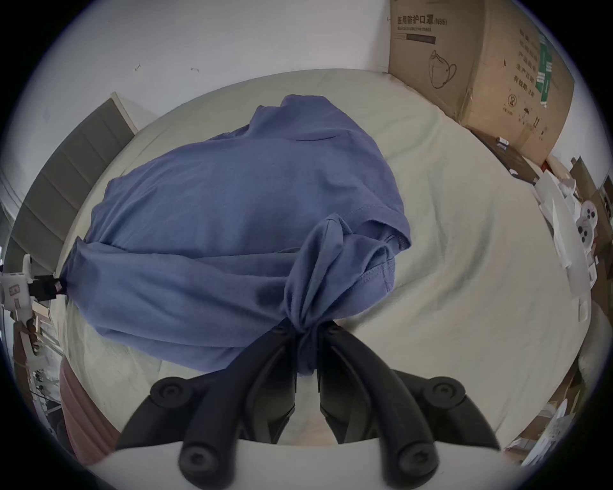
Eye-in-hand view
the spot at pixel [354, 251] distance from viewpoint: 0.112 metres.
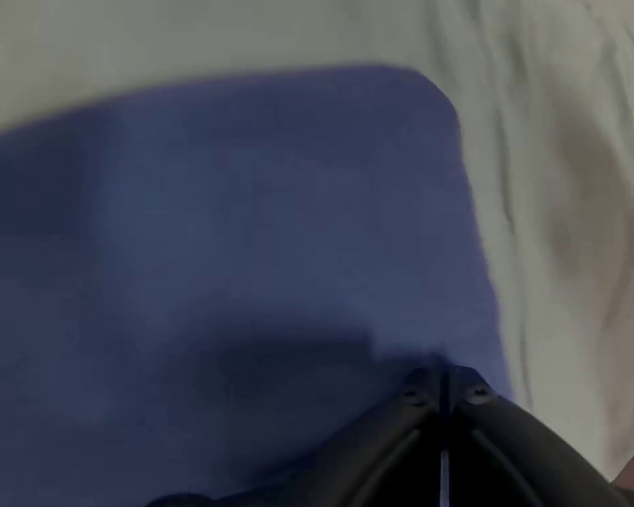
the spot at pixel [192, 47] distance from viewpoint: 0.108 metres.
